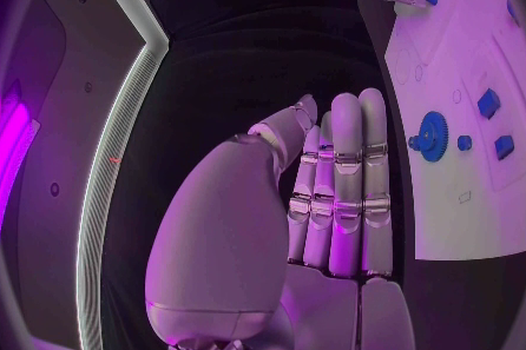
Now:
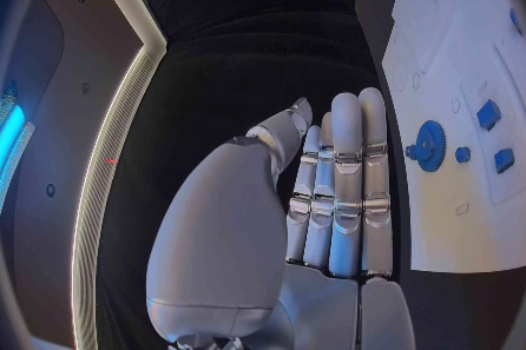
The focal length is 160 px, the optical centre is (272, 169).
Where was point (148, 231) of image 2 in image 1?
[152, 228]
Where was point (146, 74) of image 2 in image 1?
[149, 73]
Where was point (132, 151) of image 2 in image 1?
[136, 149]
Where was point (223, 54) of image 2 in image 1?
[226, 51]
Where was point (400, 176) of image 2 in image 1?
[403, 167]
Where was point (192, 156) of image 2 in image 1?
[196, 152]
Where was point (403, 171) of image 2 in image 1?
[407, 162]
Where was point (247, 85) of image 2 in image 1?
[250, 81]
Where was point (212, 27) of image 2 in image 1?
[215, 24]
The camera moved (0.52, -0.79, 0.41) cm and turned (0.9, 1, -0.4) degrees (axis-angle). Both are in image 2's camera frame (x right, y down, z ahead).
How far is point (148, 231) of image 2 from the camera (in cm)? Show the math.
In image 1: (152, 228)
Lens distortion: too large to triangulate
Estimated depth: about 73.3 cm
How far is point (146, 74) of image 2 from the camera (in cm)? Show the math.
In image 1: (149, 73)
Lens distortion: too large to triangulate
Estimated depth: about 116.7 cm
